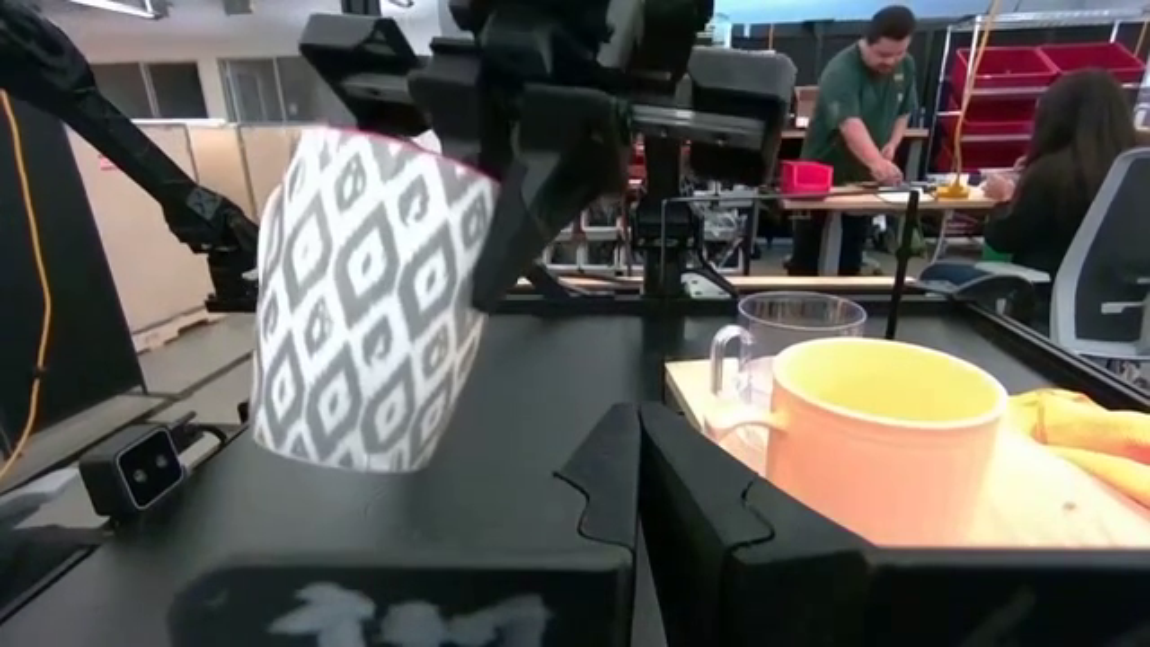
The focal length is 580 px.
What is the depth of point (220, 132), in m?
3.492
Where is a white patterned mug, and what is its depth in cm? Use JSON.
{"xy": [378, 212], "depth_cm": 18.1}
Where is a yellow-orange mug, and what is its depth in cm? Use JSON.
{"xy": [881, 421], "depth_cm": 20.3}
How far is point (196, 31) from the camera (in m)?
3.958
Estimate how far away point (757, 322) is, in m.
0.329
